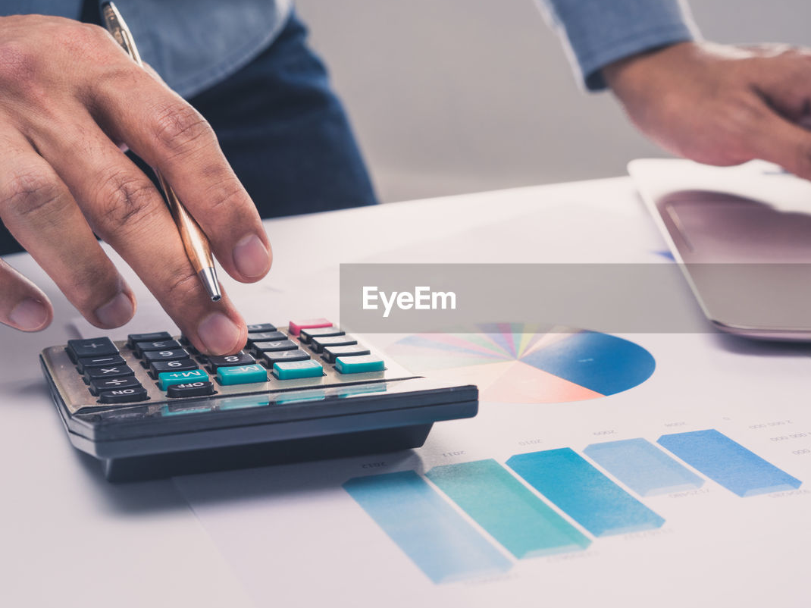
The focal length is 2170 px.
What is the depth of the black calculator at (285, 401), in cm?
76.3
